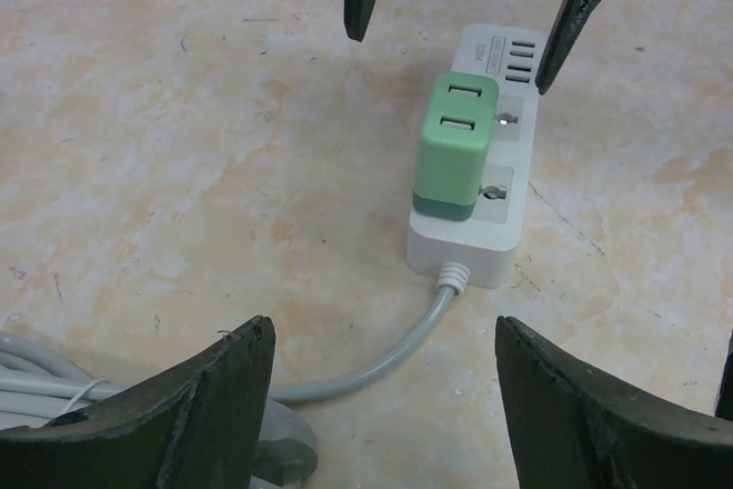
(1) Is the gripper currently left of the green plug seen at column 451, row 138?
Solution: yes
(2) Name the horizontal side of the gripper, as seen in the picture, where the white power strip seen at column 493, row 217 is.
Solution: right
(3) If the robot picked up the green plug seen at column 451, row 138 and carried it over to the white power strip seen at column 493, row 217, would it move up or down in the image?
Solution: down
